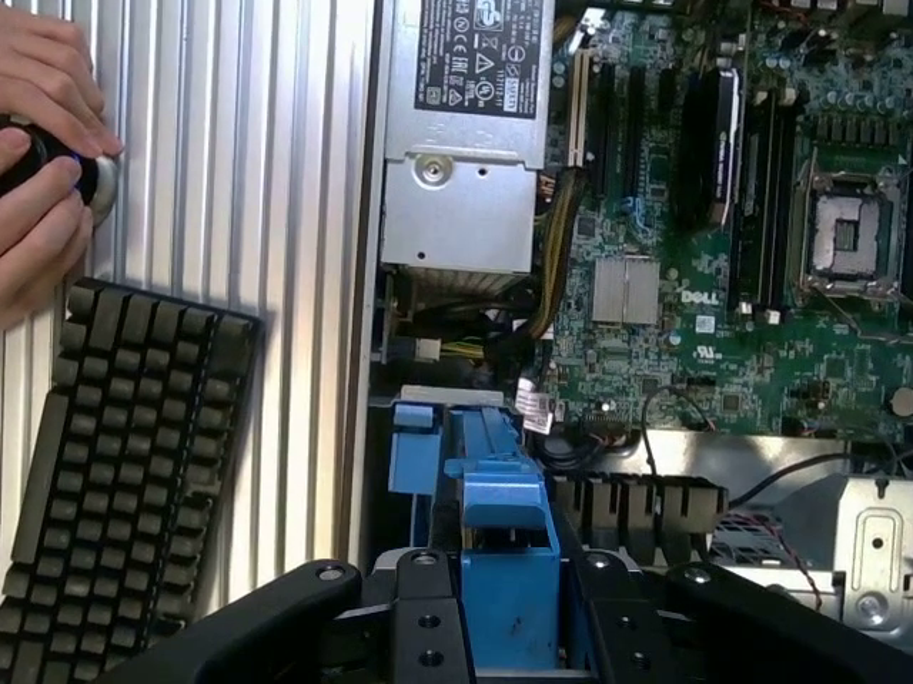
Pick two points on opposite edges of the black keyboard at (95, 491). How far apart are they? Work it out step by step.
True span ≈ 12.1 cm
Endpoints: (29, 476), (211, 518)
Span in pixels = √((211 - 29)² + (518 - 476)²) = 187 px
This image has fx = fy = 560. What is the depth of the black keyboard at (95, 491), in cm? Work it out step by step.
Depth = focal length × true span / span in pixels = 560 × 12.1 / 187 = 36.2 cm
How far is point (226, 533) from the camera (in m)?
0.405
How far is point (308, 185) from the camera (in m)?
0.400
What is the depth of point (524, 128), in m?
0.233
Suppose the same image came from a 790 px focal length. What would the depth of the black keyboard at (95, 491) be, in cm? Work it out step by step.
Depth = focal length × true span / span in pixels = 790 × 12.1 / 187 = 51.1 cm
